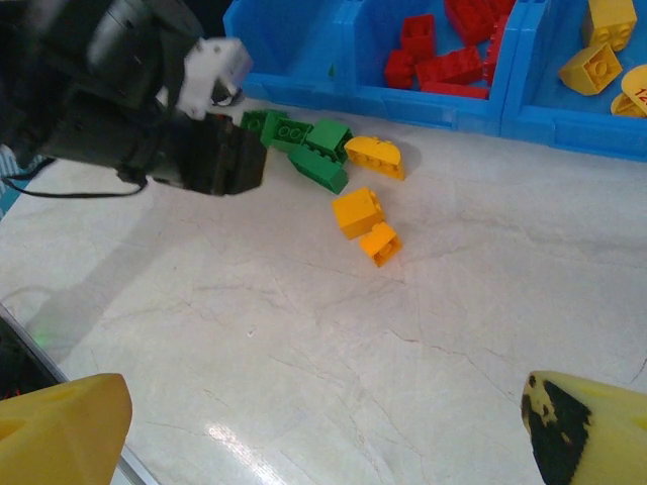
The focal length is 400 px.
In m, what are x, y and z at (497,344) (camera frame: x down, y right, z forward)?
(0.082, 0.146, 0.322)

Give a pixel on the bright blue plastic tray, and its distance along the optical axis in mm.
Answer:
[577, 136], 323 mm

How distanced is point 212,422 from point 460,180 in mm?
337

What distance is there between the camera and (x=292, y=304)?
0.400 m

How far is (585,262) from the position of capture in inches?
12.67

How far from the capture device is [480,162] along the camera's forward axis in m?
0.386

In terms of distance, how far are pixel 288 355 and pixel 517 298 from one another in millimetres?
210

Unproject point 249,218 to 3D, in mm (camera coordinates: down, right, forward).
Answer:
(-29, -80, 460)

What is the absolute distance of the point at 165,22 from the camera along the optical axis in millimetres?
211

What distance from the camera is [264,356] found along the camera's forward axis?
1.279ft

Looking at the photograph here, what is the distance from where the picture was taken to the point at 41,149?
223 millimetres

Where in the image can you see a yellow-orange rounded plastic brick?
(634, 91)

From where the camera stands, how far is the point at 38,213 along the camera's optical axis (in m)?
0.606

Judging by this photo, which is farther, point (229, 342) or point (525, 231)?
point (229, 342)

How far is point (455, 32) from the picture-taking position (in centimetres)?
45.0

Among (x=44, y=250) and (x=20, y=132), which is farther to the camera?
(x=44, y=250)

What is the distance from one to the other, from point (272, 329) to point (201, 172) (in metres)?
0.172

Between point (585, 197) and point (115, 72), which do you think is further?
point (585, 197)

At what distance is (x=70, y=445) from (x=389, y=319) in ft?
1.014
